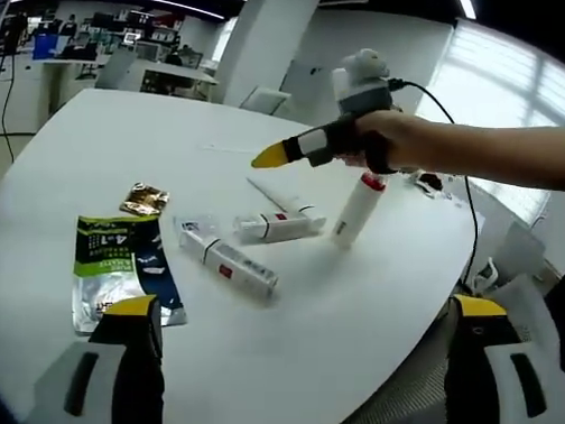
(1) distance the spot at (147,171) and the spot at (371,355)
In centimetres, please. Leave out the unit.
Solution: 45.2
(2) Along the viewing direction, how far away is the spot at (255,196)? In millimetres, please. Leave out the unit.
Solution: 449
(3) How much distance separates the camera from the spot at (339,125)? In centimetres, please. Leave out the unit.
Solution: 24.8
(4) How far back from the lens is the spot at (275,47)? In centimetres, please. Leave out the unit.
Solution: 251.9
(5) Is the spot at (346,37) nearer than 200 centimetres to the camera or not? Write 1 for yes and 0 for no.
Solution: 0
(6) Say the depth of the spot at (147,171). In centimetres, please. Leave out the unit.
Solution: 38.2
